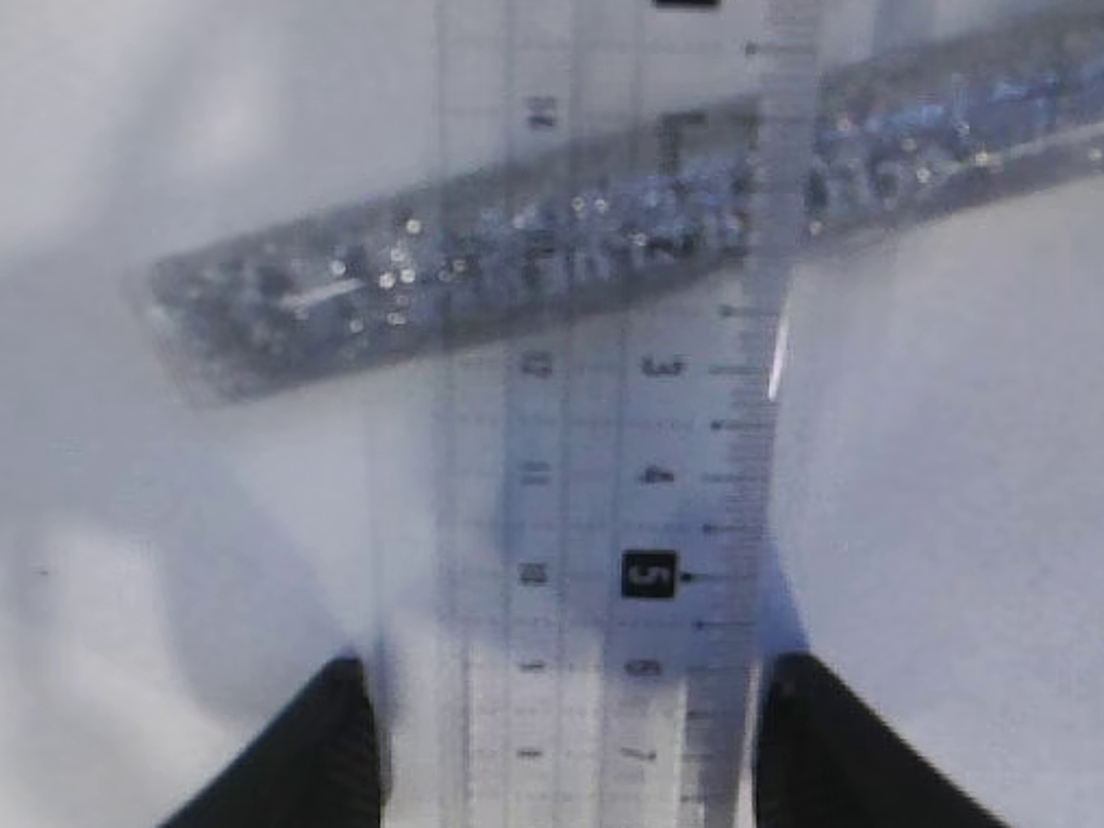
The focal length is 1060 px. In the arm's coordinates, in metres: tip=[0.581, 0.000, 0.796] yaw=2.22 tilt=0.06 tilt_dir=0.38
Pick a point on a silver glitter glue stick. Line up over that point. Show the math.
Silver glitter glue stick: pixel (703, 205)
Spot straight below the gripper: (563, 688)
Gap right in the image ~ 0.013 m
Gap up in the image ~ 0.055 m
Image right, in the arm's axes = (cos(yaw), sin(yaw)) = (cos(2.22), sin(2.22)) = (-0.605, 0.797)
Image up, in the arm's axes = (-sin(yaw), cos(yaw)) = (-0.797, -0.605)
Move = gap right * image right + gap up * image up = 0.013 * (-0.605, 0.797) + 0.055 * (-0.797, -0.605) = (-0.052, -0.023) m
Goal = tip + move = (0.581, 0.000) + (-0.052, -0.023) = (0.529, -0.023) m
Distance to move = sqrt((-0.052)**2 + (-0.023)**2) = 0.057 m
Lined up to begin with (within 0.02 m)? 0.057 >= 0.02, so no
